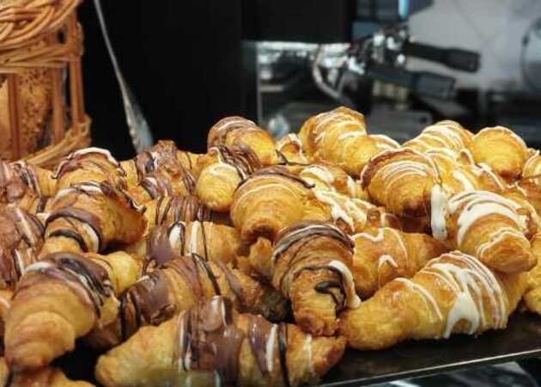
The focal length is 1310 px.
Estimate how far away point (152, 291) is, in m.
0.87
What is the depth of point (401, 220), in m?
1.00
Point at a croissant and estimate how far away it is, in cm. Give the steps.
Position in the image: (185, 295)
Edge pixels: (89, 336), (271, 288)
Size in the image = sqrt((271 - 89)^2 + (336 - 288)^2) = 188 px
Actual size: about 12.5 cm
Distance = focal length * actual size / size in the image = 1310 * 12.5 / 188 = 87.1 cm
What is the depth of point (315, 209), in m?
0.95
